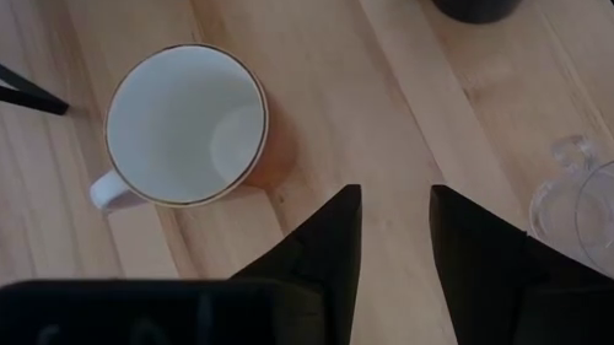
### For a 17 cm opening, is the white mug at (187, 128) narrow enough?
yes

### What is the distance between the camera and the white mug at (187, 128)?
22.9 cm

